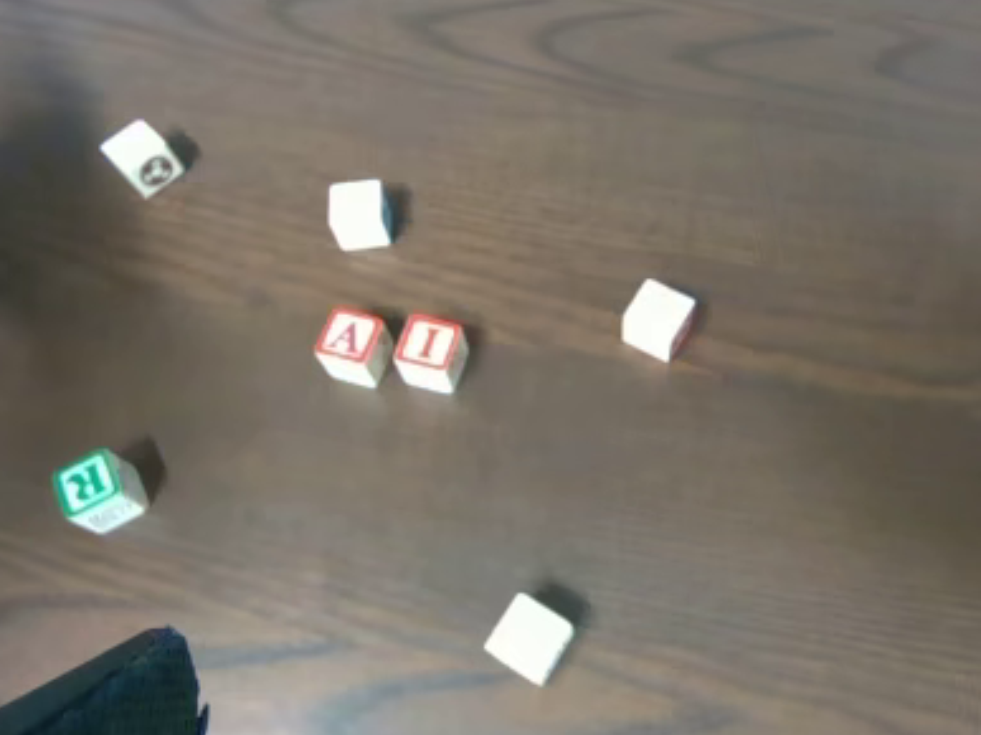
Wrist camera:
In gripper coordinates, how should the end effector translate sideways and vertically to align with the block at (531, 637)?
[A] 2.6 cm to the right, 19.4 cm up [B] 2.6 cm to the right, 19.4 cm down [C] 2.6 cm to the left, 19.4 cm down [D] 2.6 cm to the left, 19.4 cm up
[C] 2.6 cm to the left, 19.4 cm down

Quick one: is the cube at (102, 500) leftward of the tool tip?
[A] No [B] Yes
[B] Yes

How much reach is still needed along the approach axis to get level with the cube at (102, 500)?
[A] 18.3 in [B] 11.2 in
[B] 11.2 in

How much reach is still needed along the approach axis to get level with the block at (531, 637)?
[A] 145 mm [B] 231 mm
[B] 231 mm

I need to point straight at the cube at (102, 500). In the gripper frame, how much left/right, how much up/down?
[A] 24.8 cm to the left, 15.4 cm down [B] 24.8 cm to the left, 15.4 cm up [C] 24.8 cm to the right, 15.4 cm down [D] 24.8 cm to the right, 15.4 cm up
[A] 24.8 cm to the left, 15.4 cm down

